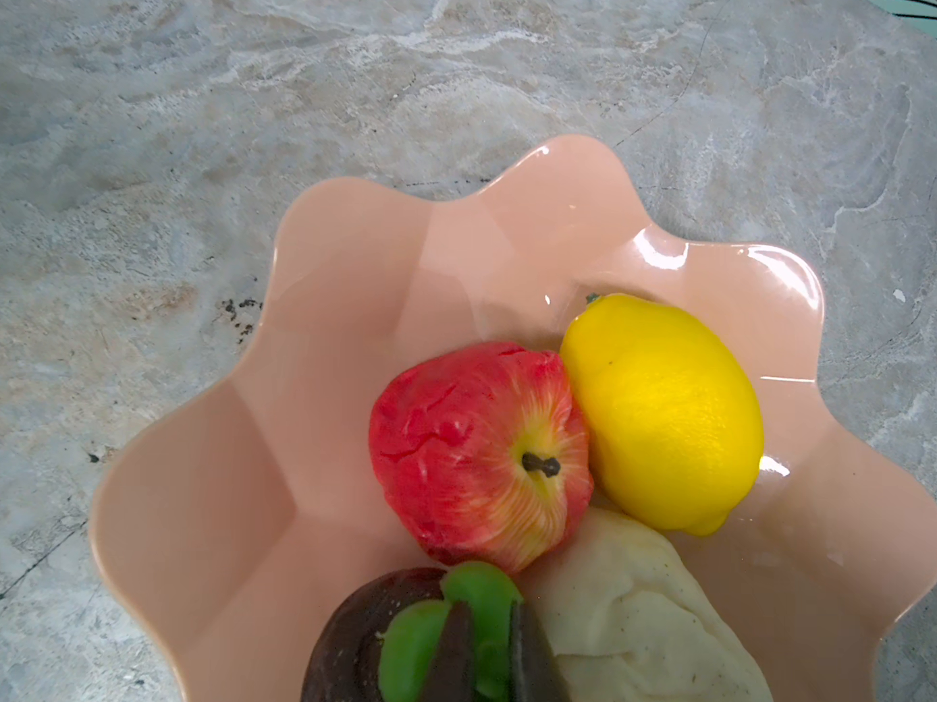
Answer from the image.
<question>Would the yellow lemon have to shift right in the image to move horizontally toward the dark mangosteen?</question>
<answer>no</answer>
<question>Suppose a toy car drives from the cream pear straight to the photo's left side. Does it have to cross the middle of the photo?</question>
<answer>yes</answer>
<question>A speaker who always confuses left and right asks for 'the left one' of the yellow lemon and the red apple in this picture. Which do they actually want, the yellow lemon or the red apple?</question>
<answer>the yellow lemon</answer>
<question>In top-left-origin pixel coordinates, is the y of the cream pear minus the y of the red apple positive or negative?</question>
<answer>positive</answer>
